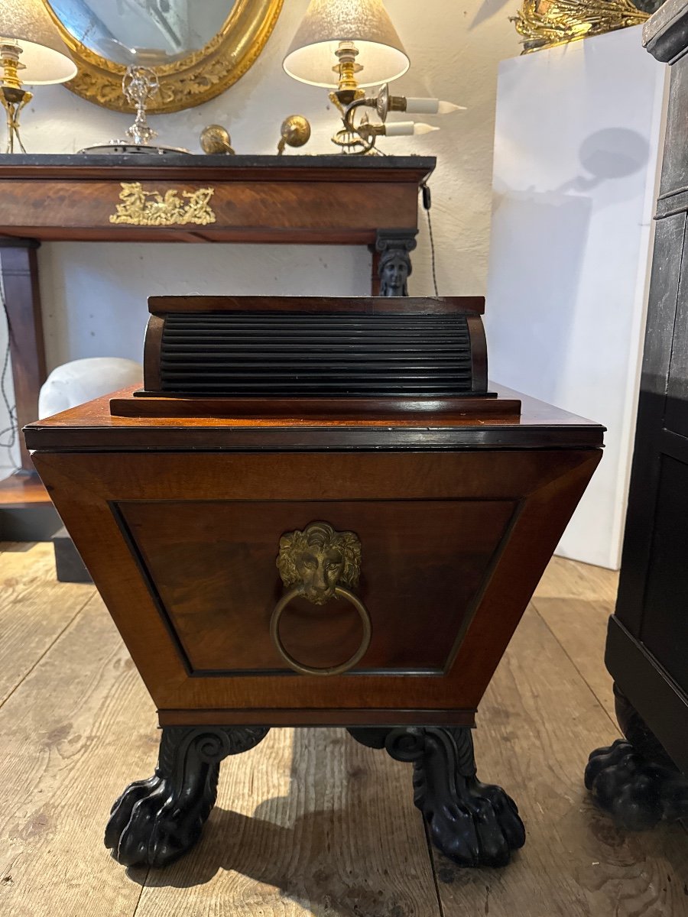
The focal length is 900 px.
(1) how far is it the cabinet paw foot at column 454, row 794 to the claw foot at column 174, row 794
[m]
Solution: approx. 0.329m
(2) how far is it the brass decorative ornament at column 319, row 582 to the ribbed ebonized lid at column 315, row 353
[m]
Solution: approx. 0.245m
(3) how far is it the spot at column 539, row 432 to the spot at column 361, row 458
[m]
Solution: approx. 0.175m
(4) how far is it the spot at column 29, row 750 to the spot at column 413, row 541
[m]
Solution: approx. 0.671m
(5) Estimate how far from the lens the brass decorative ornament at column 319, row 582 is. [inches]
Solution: approx. 36.7in
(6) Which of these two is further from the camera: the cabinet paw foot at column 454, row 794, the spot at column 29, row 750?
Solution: the spot at column 29, row 750
